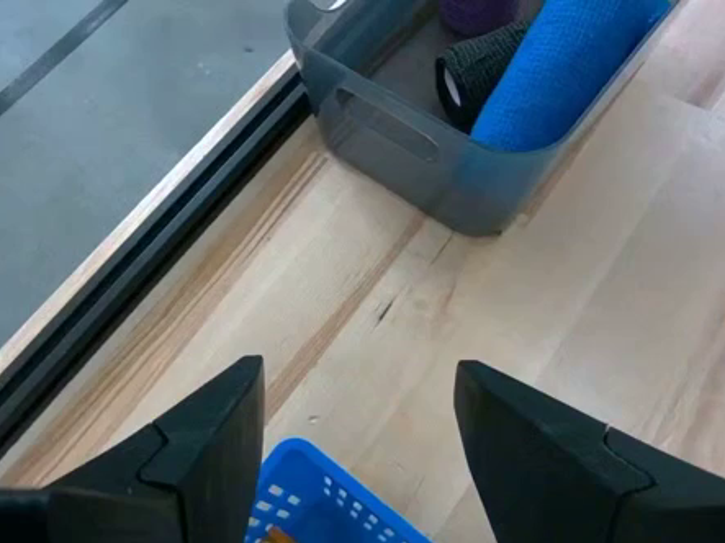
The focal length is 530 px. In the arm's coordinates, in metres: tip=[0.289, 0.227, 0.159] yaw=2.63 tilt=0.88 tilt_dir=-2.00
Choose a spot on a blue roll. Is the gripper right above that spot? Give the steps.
Blue roll: pixel (567, 61)
Where the gripper would land: (369, 479)
Offset right in the image ≈ 0.098 m
Offset up in the image ≈ 0.169 m
Image right, in the arm's axes = (cos(yaw), sin(yaw)) = (cos(2.63), sin(2.63)) = (-0.872, 0.490)
Image up, in the arm's axes = (-sin(yaw), cos(yaw)) = (-0.490, -0.872)
Move = offset right × image right + offset up × image up = 0.098 × (-0.872, 0.490) + 0.169 × (-0.490, -0.872) = (-0.168, -0.099) m
Goal = tip + move = (0.289, 0.227) + (-0.168, -0.099) = (0.121, 0.128) m
Length of the move = √((-0.168)² + (-0.099)²) = 0.195 m
Lined up (within 0.02 m)? 0.195 ≥ 0.02, so no
